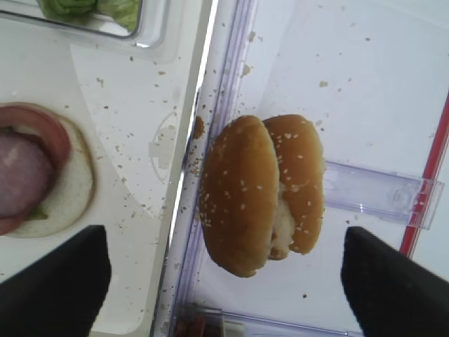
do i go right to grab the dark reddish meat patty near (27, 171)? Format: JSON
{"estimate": false}
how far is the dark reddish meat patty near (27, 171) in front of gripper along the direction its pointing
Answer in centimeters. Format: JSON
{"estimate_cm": 10}
